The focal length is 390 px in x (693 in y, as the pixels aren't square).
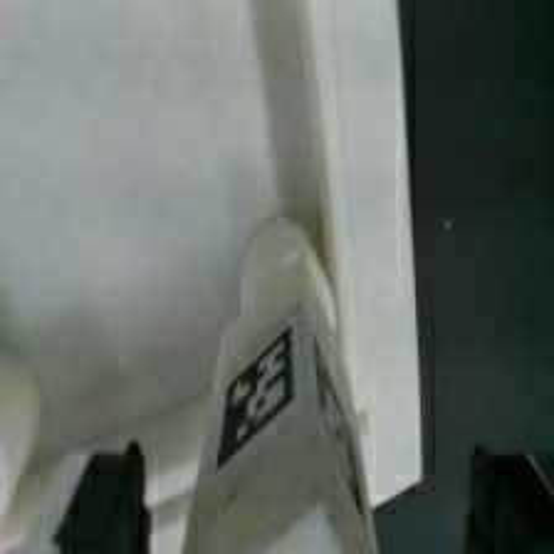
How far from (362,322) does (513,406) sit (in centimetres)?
10.4

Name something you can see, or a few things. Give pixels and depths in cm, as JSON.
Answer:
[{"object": "leg", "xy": [278, 409], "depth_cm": 8.4}, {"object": "tray", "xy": [124, 174], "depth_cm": 14.1}]

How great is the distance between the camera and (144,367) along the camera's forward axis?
15.6cm

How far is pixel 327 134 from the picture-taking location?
0.12 metres

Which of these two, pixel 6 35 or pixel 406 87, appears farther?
pixel 406 87

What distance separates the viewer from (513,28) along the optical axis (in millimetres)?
156

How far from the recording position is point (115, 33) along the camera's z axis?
13.2cm

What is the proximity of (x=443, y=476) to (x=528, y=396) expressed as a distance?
0.152 ft

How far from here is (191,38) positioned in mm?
135

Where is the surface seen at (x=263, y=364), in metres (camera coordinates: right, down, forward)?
(-0.004, 0.013, 0.098)

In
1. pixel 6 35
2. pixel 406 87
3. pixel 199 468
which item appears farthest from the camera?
pixel 406 87

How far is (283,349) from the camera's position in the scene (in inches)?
3.79

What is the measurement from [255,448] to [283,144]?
0.08m

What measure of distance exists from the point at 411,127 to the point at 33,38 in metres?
0.14

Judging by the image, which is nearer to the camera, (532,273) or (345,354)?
(345,354)

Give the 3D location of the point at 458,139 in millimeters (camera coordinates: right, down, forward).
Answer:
(73, -31, 161)

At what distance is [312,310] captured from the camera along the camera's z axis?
0.11 meters

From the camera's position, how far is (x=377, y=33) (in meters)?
0.12
